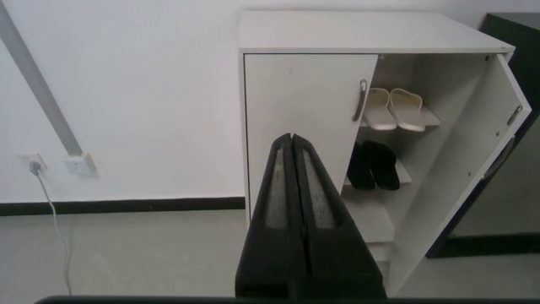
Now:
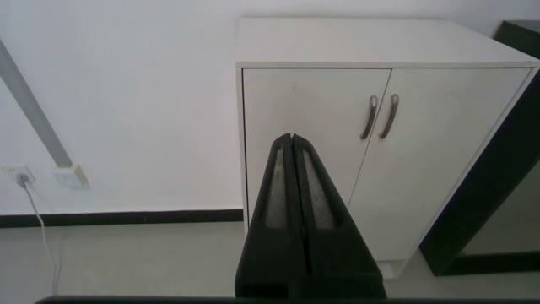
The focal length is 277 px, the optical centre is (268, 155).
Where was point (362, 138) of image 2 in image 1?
[354, 119]
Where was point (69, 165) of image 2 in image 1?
[79, 153]
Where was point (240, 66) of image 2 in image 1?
[241, 51]
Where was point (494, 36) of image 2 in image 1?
[479, 28]
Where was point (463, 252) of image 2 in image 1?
[453, 233]
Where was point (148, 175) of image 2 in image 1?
[154, 163]
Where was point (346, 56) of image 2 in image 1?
[337, 43]
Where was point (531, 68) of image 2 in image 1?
[505, 54]
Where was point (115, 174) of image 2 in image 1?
[123, 162]
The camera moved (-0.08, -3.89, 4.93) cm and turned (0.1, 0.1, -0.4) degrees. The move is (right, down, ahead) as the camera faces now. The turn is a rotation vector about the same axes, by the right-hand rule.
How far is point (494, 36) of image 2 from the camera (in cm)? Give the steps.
Match in image 1: (479, 28)
Lens distortion: small
Without the rotation = (479, 28) rotated by (-0.1, -0.1, 0.4) degrees = (479, 30)
Shift in x = 479 - 494 = -15 px
Pixels from centre = 479 - 268 = 211 px
Depth = (focal length * move right - pixels from centre * move ahead) / shift = (277 * (-0.08) - 211 * 4.93) / (-15) = (-22.16 - 1040.23) / (-15) = -1062.39 / (-15) = 70.8 cm
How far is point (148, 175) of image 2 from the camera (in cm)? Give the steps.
Match in image 1: (154, 163)
Lens distortion: small
Without the rotation = (154, 163) rotated by (-0.1, -0.1, 0.4) degrees = (153, 163)
Shift in y = 163 - 175 = -12 px
Pixels from centre = 163 - 155 = 8 px
Depth = (focal length * move down - pixels from centre * move ahead) / shift = (277 * (-3.89) - 8 * 4.93) / (-12) = (-1077.53 - 39.44) / (-12) = -1116.97 / (-12) = 93.1 cm
